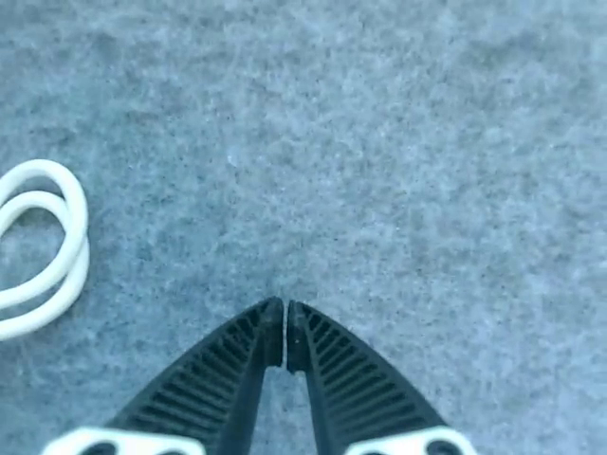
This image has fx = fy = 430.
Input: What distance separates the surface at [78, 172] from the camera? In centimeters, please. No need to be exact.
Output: About 15 centimeters from the camera.
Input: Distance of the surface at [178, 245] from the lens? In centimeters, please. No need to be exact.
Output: Its depth is about 14 centimeters.
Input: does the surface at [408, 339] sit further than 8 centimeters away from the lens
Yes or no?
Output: Yes
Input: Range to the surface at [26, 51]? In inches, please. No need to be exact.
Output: About 6 inches from the camera.
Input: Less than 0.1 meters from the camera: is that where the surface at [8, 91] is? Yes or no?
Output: No
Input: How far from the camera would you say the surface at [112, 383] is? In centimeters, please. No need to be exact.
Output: The camera is 14 centimeters from the surface at [112, 383].
